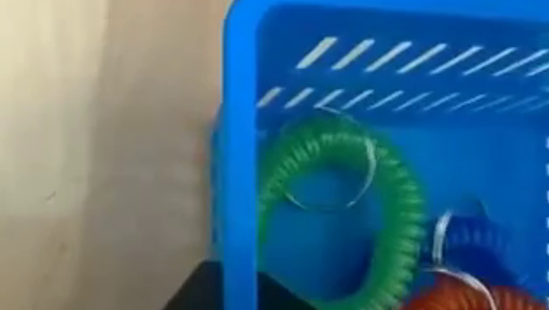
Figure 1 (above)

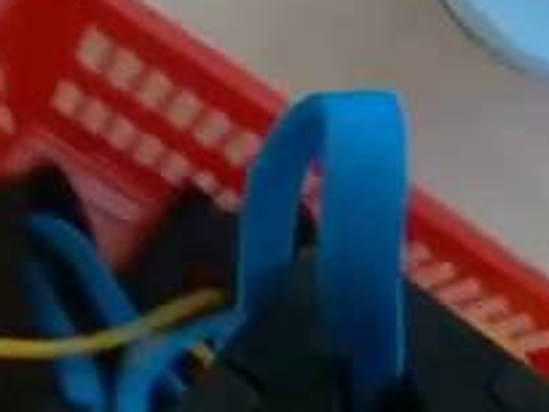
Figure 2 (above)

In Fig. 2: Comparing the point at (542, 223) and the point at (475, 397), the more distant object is the point at (542, 223).
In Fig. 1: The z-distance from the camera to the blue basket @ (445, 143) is 17.0 cm.
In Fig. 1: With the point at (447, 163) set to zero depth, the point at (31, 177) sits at -5.5 cm.
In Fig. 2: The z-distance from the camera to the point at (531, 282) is 17.8 cm.
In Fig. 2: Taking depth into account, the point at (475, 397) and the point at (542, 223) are 18.8 cm apart.
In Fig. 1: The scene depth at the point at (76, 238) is 11.9 cm.
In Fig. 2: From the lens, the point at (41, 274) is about 17.0 cm away.
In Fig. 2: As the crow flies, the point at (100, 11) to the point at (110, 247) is 6.3 cm.
